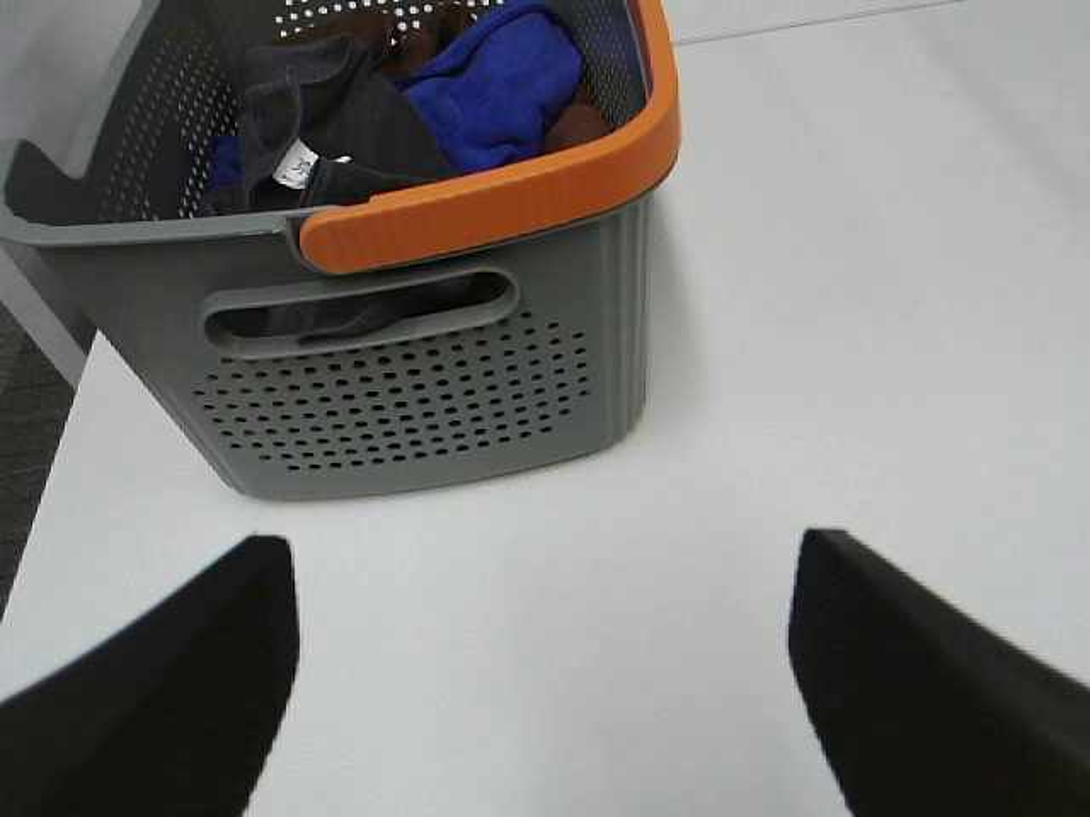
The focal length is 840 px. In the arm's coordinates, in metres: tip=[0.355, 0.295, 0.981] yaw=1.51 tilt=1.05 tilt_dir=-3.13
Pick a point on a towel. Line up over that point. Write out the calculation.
Towel: at (326, 119)
Going straight down, the gripper lands: below the picture
Gap right in the picture ~ -0.146 m
Gap up in the picture ~ 0.383 m
Picture right, in the arm's axes = (cos(yaw), sin(yaw)) = (cos(1.51), sin(1.51)) = (0.061, 0.998)
Picture up, in the arm's axes = (-sin(yaw), cos(yaw)) = (-0.998, 0.061)
Move = gap right * picture right + gap up * picture up = -0.146 * (0.061, 0.998) + 0.383 * (-0.998, 0.061) = (-0.391, -0.122) m
Goal = tip + move = (0.355, 0.295) + (-0.391, -0.122) = (-0.036, 0.173) m
Distance to move = sqrt((-0.391)**2 + (-0.122)**2) = 0.410 m
Lined up before moving (within 0.02 m)? 0.410 >= 0.02, so no
